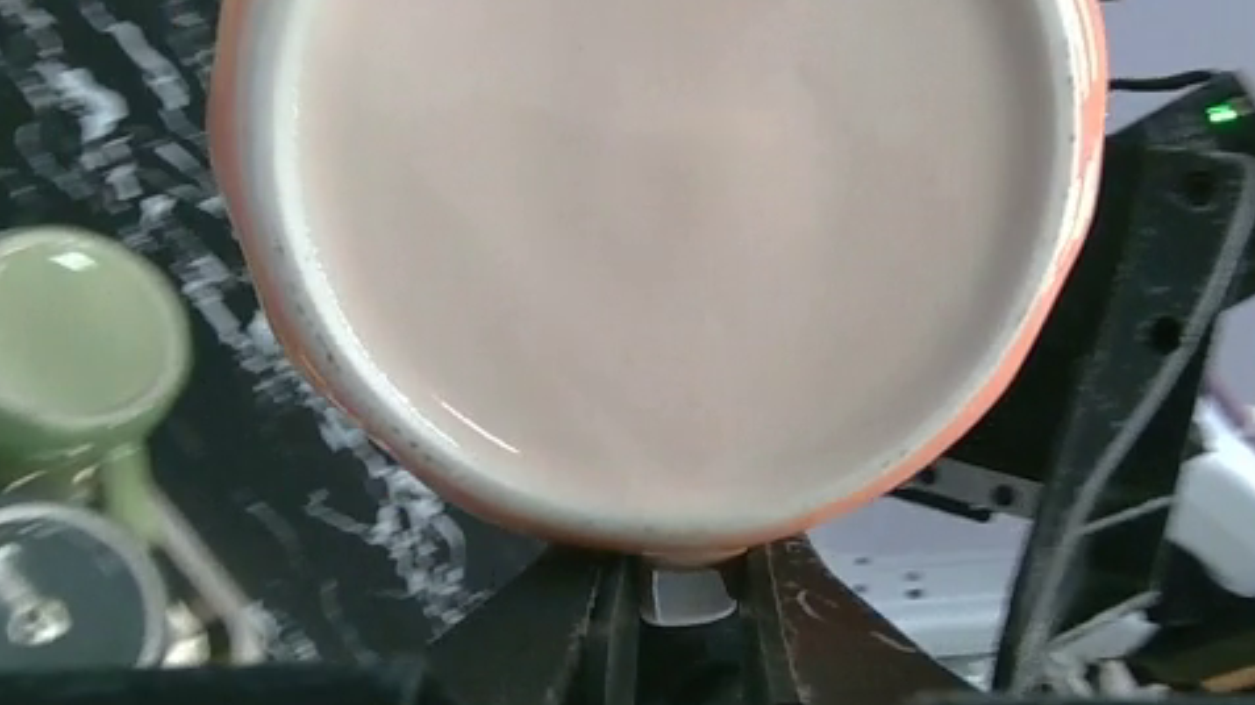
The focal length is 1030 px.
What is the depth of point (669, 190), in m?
0.08
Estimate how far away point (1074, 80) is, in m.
0.08
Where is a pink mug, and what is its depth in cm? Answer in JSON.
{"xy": [661, 74], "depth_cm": 8.0}
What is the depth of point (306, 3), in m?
0.08
